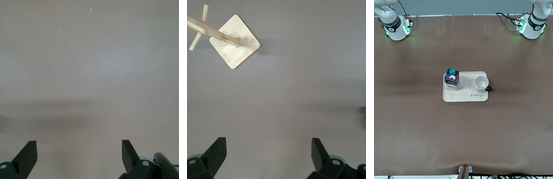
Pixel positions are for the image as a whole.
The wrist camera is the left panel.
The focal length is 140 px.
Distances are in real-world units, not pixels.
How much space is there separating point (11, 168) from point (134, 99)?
1.877ft

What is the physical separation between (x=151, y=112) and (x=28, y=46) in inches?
23.53

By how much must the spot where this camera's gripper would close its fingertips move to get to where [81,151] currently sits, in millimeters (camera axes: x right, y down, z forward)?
(-26, 218, 481)

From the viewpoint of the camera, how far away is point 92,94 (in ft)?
2.038

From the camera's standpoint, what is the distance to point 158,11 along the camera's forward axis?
1.908 feet

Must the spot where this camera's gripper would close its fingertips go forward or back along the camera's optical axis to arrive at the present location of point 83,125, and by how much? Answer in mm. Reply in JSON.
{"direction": "forward", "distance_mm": 470}

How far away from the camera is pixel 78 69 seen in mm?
614

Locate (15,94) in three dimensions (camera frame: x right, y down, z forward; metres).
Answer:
(-0.326, 0.024, 0.631)

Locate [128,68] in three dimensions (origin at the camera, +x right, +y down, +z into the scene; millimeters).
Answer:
(165, -90, 606)

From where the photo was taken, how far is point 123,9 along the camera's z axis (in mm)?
586

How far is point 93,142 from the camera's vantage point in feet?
2.095

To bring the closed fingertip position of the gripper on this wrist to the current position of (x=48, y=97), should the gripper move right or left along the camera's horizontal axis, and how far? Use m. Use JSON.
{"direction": "left", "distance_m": 0.168}

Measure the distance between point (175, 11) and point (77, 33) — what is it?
1.332 ft

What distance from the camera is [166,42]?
59.1 cm

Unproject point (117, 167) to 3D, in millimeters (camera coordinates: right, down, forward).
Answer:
(127, 353, 645)

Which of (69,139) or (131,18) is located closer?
(131,18)

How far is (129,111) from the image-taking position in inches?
24.49

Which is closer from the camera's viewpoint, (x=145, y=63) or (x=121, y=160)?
(x=145, y=63)

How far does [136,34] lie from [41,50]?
0.402 meters

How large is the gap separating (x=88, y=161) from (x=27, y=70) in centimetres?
48.5

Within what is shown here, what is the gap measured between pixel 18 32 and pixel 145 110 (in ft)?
2.087

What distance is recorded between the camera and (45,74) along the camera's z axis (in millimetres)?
620

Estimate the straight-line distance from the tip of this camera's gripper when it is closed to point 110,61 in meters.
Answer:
0.487

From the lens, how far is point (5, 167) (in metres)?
0.102
